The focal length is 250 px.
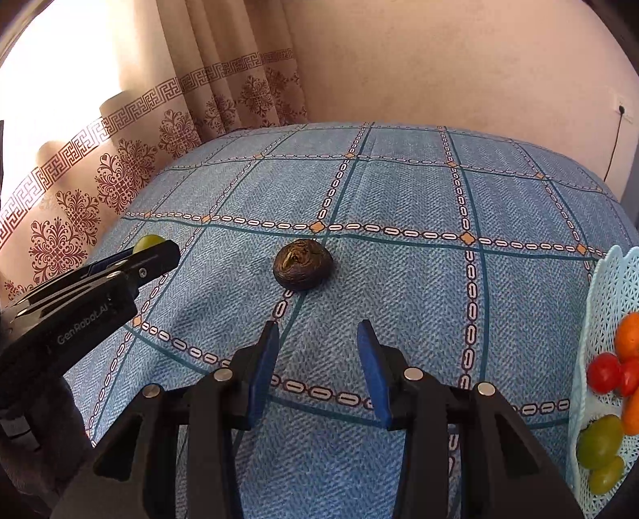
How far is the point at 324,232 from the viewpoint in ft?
0.676

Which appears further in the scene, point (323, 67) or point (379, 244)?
point (323, 67)

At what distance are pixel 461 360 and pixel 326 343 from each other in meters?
0.083

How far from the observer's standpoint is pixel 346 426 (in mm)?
110

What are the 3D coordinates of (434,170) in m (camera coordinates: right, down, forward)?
(0.127, -0.099, 0.243)

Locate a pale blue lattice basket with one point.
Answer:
(603,304)

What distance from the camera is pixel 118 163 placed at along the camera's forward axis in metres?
0.318

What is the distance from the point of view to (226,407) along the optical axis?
0.207 feet

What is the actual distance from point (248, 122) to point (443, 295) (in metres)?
0.754

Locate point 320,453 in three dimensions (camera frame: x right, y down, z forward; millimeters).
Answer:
(1, 101, 101)

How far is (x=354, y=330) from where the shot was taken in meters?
0.147

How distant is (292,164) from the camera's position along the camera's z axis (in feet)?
0.950

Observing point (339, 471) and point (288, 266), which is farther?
point (288, 266)

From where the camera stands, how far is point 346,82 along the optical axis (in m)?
0.823

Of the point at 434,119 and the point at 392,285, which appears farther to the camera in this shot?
the point at 434,119

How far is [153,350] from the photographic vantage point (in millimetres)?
152

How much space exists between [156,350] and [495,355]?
0.234m

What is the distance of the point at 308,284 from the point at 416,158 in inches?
8.49
